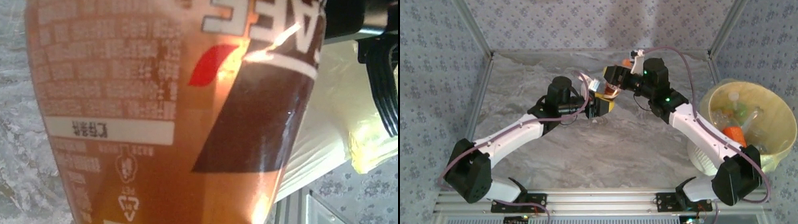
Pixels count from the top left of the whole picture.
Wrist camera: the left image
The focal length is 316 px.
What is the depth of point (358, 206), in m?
0.677
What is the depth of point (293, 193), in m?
0.654
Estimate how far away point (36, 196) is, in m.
0.354
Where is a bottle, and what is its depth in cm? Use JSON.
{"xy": [172, 149], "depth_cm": 5.3}
